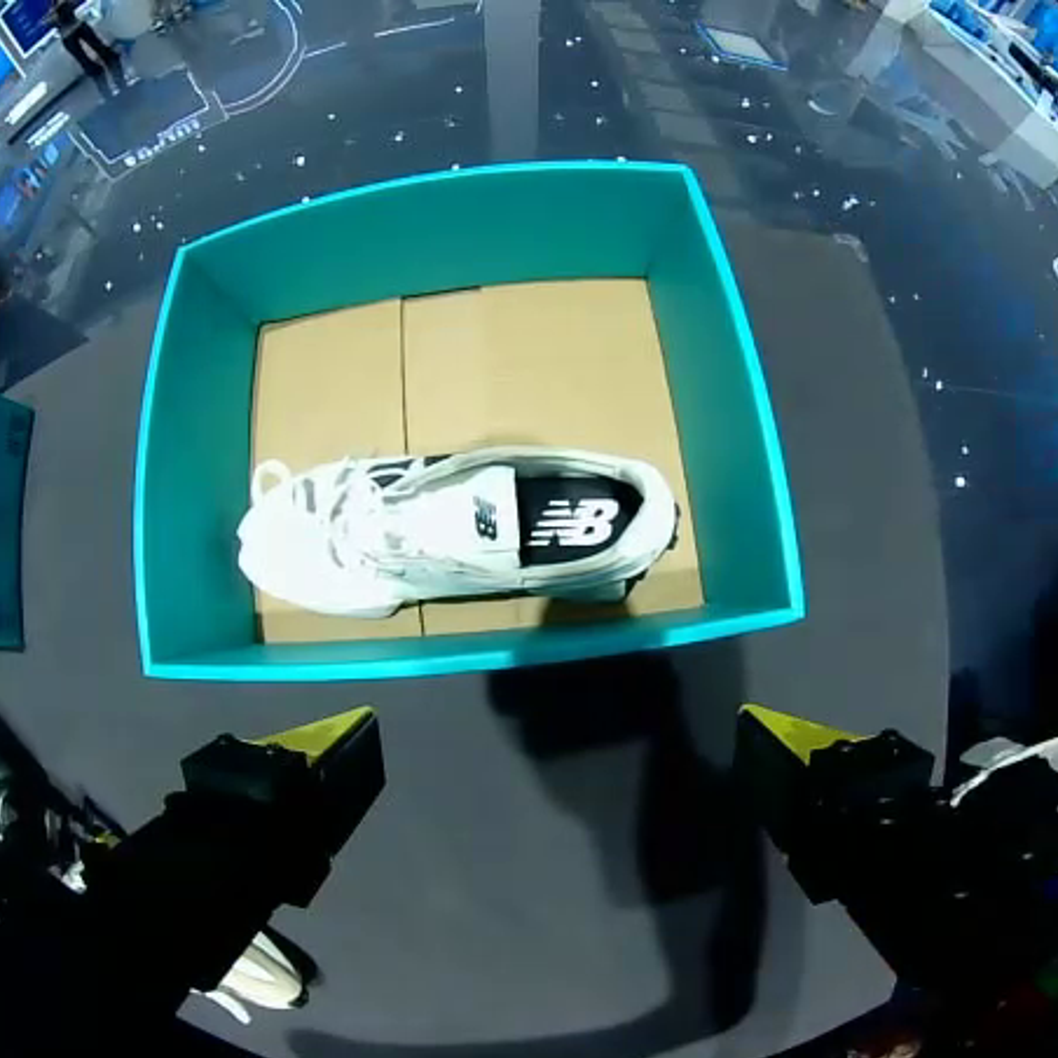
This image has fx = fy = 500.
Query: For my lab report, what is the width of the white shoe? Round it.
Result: 8 cm
